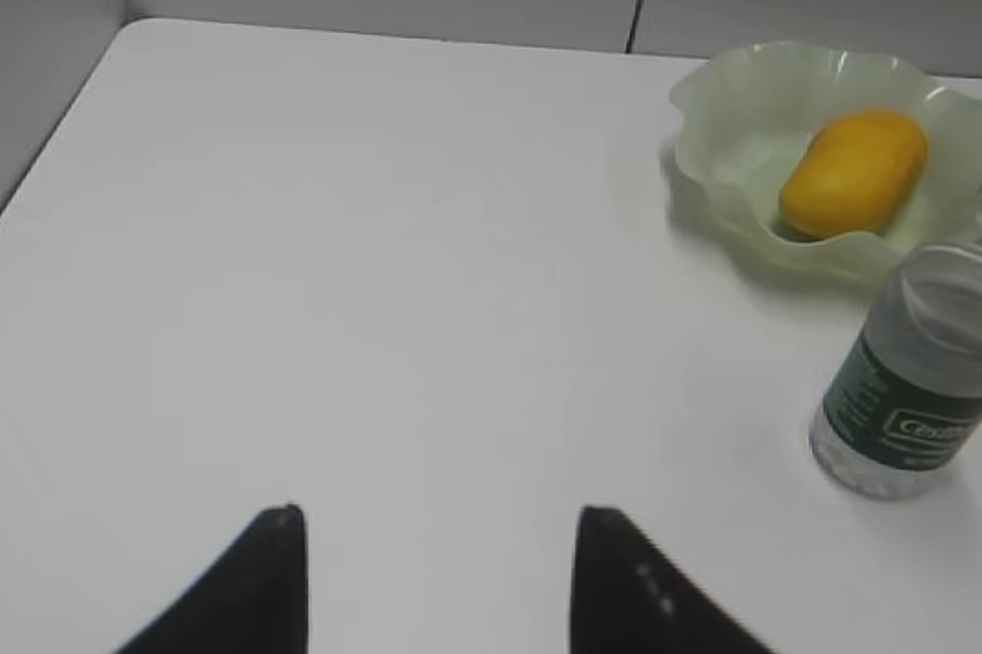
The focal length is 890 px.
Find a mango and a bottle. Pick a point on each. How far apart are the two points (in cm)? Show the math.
Mango: at (858, 172), depth ≈ 52.2 cm
Bottle: at (919, 380), depth ≈ 37.0 cm
Gap in the image plane ≈ 12.2 cm
Depth gap = 52.2 - 37.0 = 15.2 cm
Total distance = √(gap in the image plane² + depth gap²) = √(12.2² + 15.2²) = 19.5 cm
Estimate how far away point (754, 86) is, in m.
0.61
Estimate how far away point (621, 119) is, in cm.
63.8
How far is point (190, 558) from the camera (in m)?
0.39
